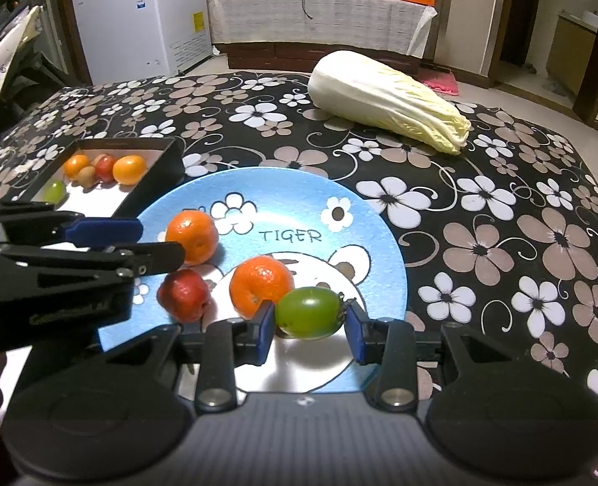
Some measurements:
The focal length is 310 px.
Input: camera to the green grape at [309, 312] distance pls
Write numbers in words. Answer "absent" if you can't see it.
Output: thirteen centimetres
